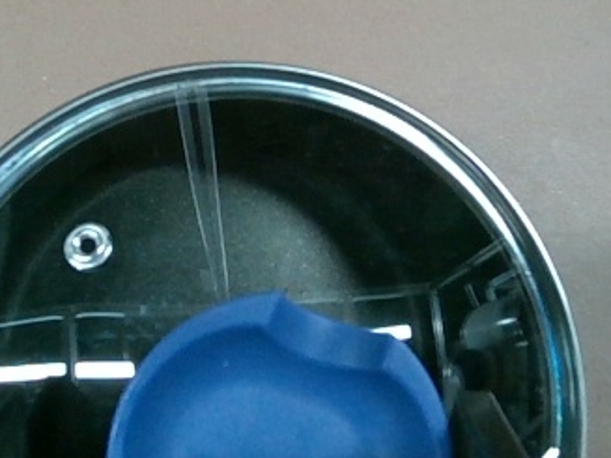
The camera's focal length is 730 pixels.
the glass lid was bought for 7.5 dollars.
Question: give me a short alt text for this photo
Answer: glass lid with a blue knob, seen from above

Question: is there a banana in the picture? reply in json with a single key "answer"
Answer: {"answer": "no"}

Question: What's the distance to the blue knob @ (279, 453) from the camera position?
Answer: about 13.1 cm

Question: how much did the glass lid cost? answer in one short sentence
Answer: the glass lid cost 7.5 dollars.

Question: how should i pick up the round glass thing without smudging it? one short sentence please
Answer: grip it by the knob in the middle and keep your fingers off the glass.

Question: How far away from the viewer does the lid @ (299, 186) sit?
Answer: about 24.2 cm

